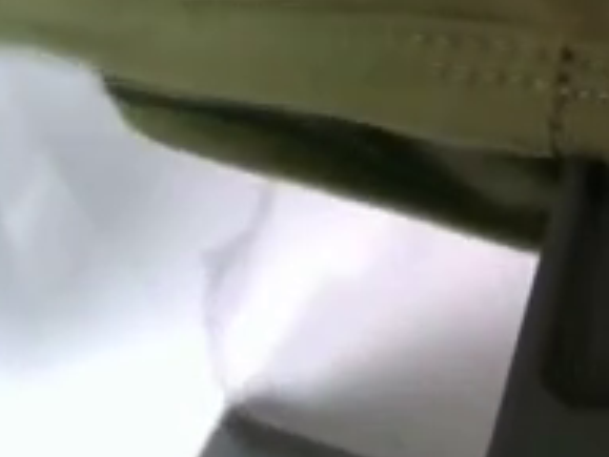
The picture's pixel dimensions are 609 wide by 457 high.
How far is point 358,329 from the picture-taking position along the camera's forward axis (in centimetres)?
72.6

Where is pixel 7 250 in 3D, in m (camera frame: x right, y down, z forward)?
(-0.160, 0.010, 0.639)

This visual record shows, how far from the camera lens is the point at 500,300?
2.483 feet

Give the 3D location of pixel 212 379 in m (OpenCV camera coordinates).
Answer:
(-0.053, 0.095, 0.701)

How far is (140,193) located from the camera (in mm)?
652

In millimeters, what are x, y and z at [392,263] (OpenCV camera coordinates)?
(63, 24, 719)

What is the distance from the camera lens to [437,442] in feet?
2.535

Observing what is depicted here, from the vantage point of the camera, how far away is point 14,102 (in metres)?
0.616

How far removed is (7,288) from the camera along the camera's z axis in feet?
2.115

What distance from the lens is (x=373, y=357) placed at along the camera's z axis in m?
0.736

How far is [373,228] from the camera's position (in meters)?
0.709

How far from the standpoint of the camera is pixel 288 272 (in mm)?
697

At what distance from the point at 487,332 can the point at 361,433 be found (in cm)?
11.4
